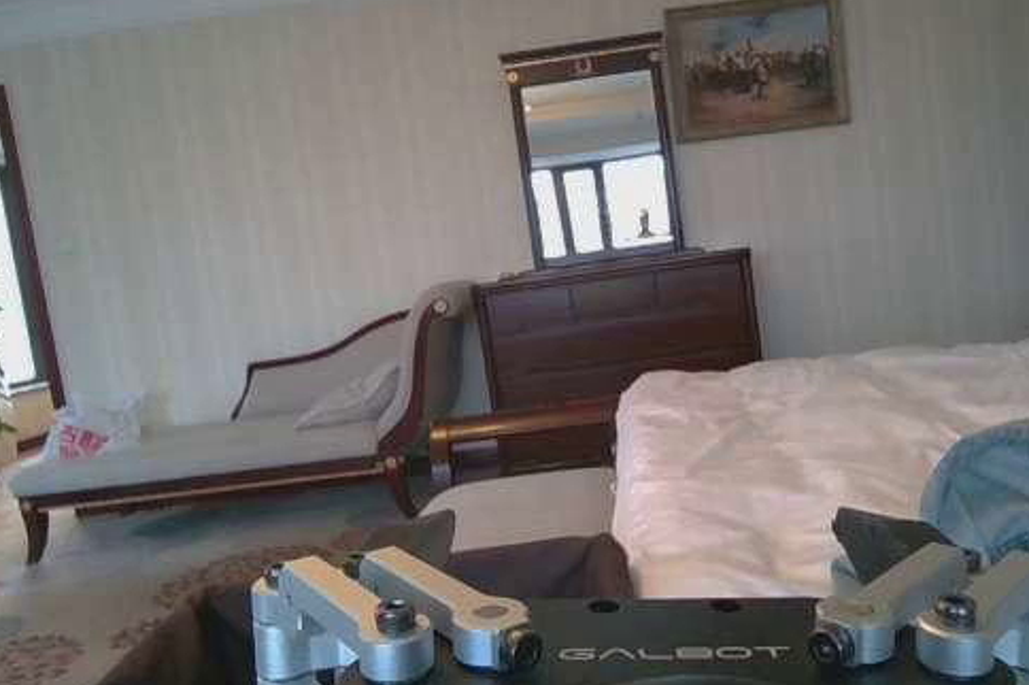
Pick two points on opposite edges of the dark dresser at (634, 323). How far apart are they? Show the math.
True span ≈ 113.9 cm
Endpoints: (482, 348), (753, 304)
Apparent span = √((753 - 482)² + (348 - 304)²) = 275 px
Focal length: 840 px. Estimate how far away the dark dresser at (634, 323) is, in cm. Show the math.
Distance from the camera = focal length × true span / apparent span = 840 × 113.9 / 275 = 347.9 cm
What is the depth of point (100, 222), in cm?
392.7
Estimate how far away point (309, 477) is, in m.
3.284
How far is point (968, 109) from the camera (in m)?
3.901
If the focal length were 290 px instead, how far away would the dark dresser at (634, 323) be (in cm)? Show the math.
Distance from the camera = focal length × true span / apparent span = 290 × 113.9 / 275 = 120.1 cm
